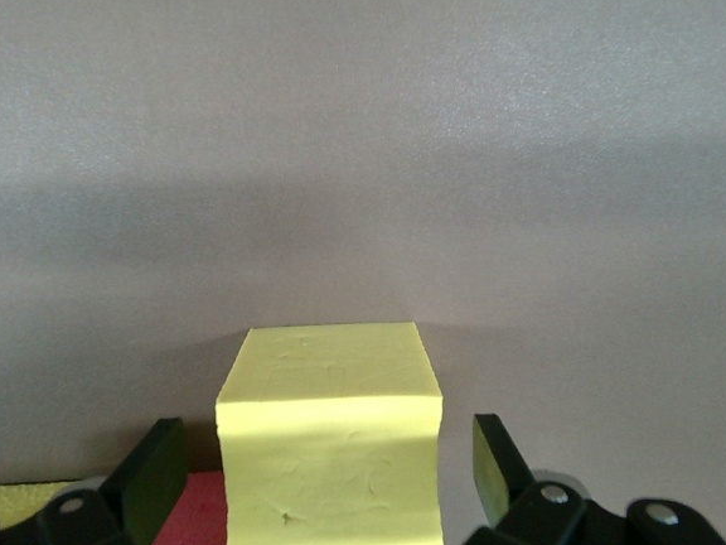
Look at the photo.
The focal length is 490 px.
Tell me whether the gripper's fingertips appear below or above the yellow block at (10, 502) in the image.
above
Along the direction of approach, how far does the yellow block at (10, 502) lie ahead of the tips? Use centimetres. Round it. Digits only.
2
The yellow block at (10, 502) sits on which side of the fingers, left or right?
left
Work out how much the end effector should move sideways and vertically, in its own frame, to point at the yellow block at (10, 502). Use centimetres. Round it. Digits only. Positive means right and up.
-13, -4
